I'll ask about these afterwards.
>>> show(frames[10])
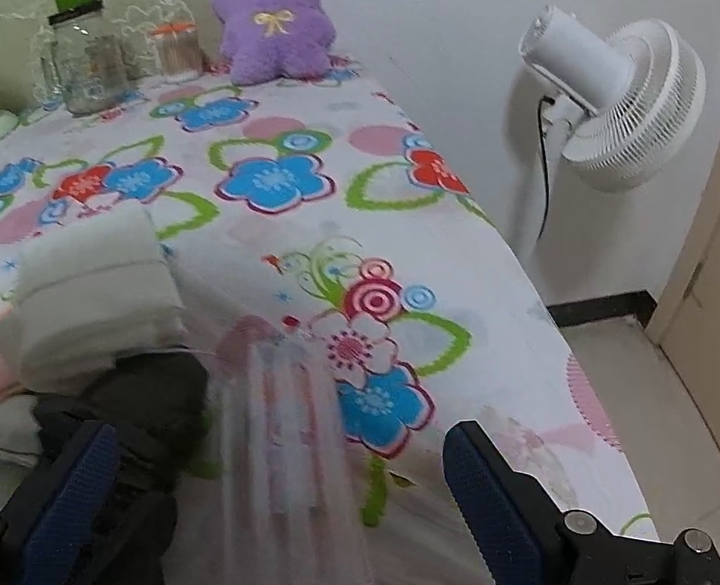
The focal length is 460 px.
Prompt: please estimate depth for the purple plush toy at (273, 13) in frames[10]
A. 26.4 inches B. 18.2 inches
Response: B

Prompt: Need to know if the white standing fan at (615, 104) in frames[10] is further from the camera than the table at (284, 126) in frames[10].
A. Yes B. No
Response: A

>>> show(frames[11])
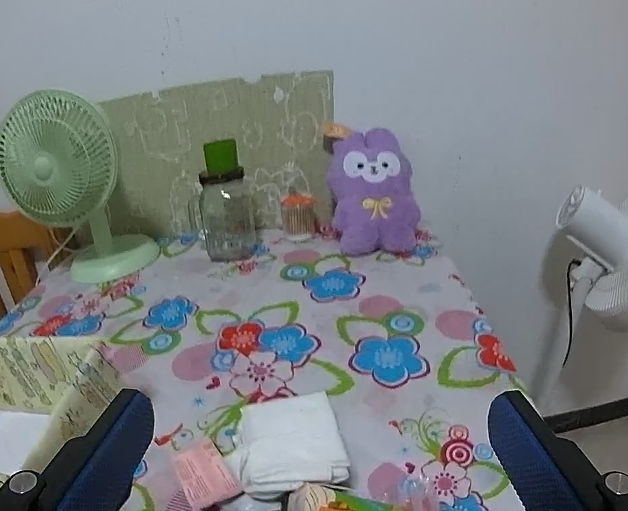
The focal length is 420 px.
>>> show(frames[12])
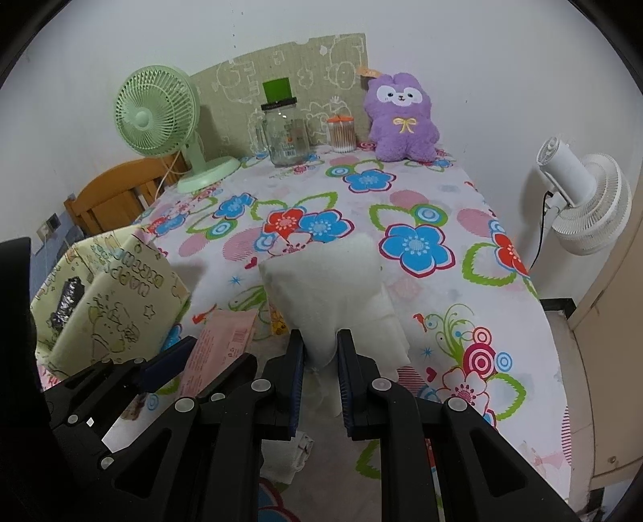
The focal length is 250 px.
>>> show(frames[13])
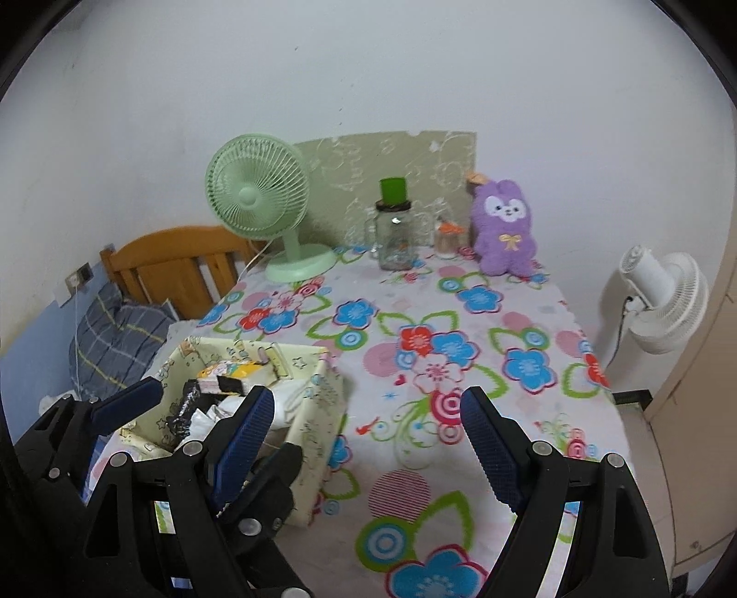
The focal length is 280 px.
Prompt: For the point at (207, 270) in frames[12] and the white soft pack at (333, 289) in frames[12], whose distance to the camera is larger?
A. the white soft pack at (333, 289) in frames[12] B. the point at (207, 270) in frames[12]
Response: B

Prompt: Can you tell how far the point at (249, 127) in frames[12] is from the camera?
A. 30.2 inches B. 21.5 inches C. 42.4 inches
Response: B

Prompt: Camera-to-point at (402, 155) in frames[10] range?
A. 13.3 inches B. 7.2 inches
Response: A

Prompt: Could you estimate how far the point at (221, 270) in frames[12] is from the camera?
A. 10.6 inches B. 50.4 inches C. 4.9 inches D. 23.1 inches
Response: A

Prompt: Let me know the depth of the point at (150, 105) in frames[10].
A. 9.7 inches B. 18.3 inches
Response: B

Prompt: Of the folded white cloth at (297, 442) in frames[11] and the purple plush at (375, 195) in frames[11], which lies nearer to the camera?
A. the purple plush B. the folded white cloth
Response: B

